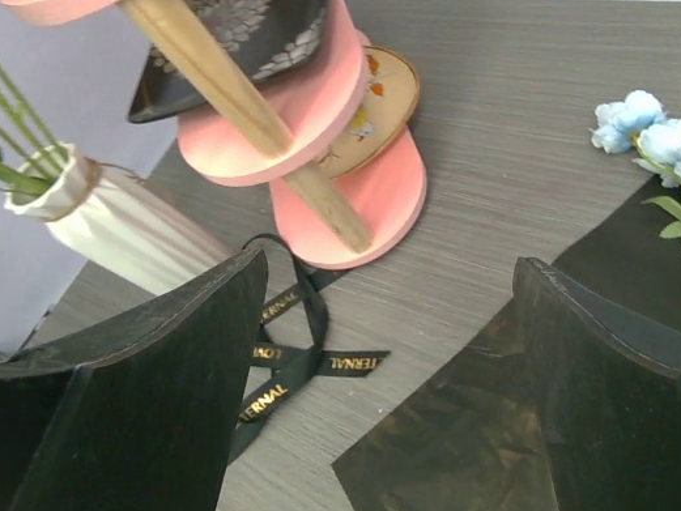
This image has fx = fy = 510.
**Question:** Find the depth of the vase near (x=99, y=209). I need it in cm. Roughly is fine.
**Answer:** 42

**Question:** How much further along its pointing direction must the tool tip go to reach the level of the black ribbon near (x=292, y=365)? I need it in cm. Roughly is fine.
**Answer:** 12

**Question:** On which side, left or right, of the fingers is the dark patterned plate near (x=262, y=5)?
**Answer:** left

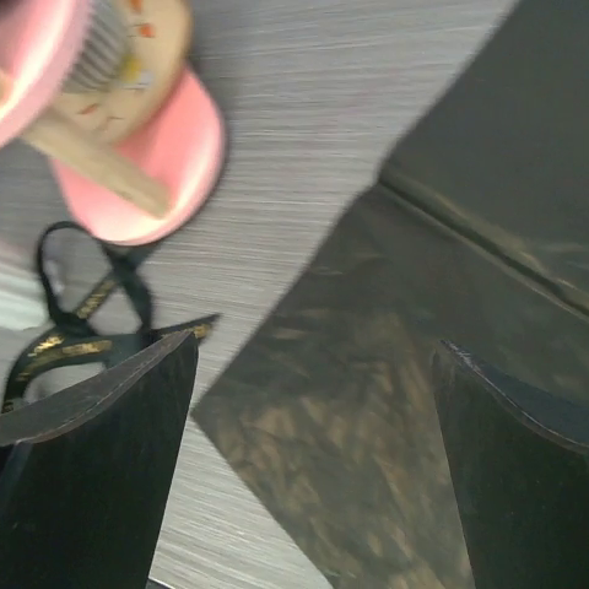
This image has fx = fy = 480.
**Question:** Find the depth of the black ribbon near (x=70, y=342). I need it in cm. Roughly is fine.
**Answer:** 46

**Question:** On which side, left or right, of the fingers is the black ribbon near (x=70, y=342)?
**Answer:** left

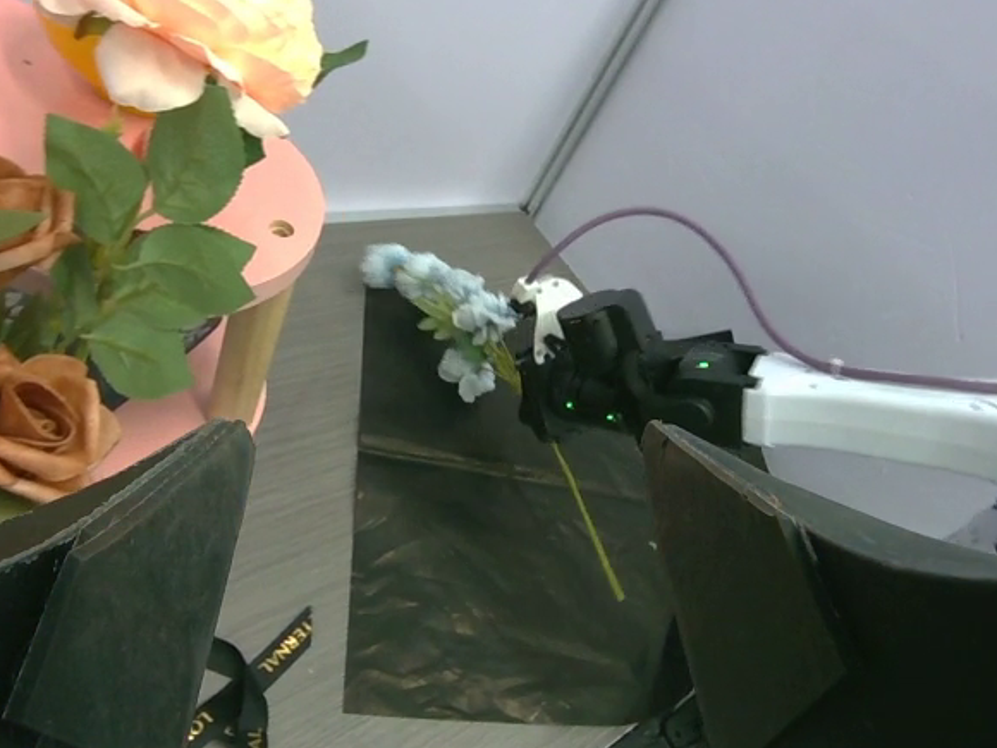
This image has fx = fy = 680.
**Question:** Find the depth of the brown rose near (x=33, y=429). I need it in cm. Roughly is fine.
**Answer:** 21

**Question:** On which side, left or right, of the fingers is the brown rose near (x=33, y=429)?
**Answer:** left

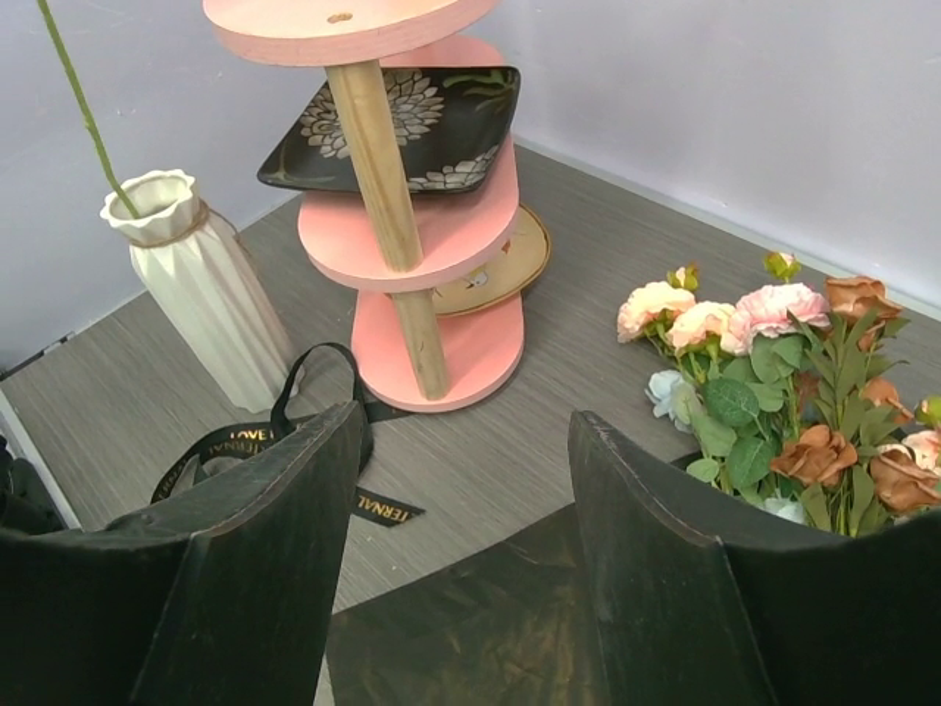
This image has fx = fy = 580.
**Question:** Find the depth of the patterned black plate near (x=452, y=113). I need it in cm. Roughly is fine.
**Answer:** 51

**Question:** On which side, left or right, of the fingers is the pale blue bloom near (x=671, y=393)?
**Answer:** right

